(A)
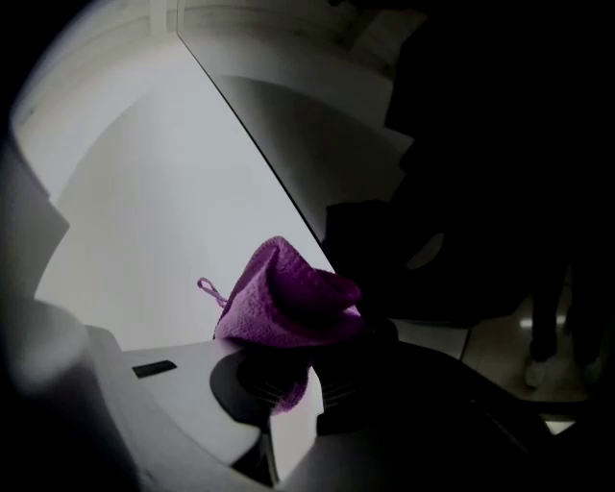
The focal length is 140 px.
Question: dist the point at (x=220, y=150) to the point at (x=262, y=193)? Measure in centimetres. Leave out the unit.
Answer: 11.1

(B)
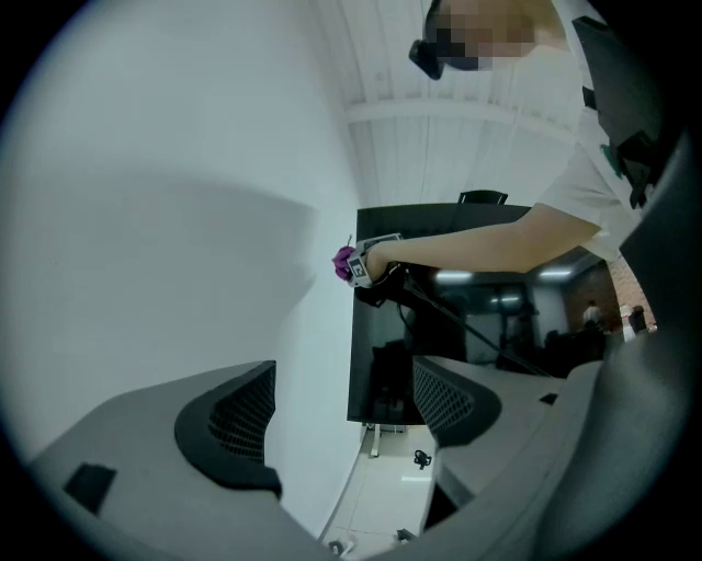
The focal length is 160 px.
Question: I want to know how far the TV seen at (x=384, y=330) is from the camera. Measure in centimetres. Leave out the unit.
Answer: 41.2

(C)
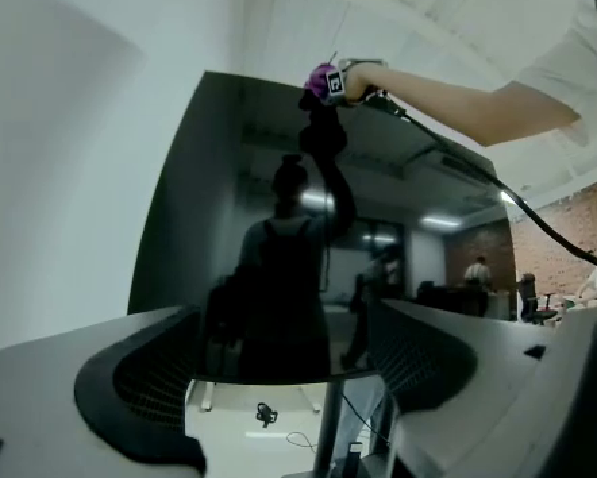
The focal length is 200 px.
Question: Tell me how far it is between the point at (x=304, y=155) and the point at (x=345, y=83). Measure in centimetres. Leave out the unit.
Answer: 18.3

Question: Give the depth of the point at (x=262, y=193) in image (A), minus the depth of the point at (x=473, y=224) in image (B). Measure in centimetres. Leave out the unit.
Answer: -28.1

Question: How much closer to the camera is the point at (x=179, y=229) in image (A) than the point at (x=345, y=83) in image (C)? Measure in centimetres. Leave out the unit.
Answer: 18.6

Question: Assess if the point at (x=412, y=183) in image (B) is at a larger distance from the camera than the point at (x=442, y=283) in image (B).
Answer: Yes

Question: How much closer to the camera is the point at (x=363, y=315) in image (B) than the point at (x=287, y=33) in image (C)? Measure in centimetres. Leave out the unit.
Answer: 63.1

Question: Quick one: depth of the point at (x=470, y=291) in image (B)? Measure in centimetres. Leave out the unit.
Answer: 39.7

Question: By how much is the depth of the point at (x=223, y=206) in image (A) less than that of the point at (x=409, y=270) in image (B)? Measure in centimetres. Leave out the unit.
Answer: 27.1

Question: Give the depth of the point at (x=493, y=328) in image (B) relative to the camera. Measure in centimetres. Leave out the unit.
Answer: 34.9

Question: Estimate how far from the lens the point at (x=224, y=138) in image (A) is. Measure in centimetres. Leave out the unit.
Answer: 18.9

